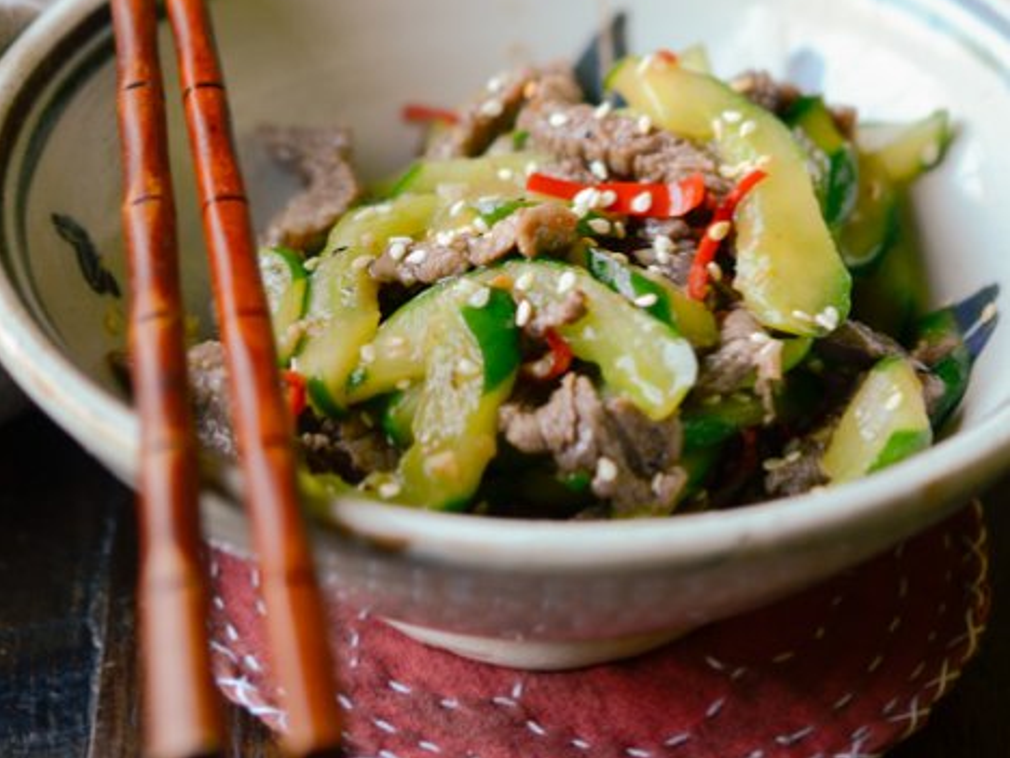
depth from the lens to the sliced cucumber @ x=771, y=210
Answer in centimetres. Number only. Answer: 37.1
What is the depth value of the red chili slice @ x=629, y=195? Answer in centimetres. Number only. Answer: 37.7
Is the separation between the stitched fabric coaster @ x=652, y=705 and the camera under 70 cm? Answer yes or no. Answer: Yes
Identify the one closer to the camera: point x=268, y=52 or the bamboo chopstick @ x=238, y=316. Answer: bamboo chopstick @ x=238, y=316
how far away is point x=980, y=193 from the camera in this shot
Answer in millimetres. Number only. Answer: 397
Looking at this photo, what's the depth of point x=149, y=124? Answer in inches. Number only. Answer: 14.4
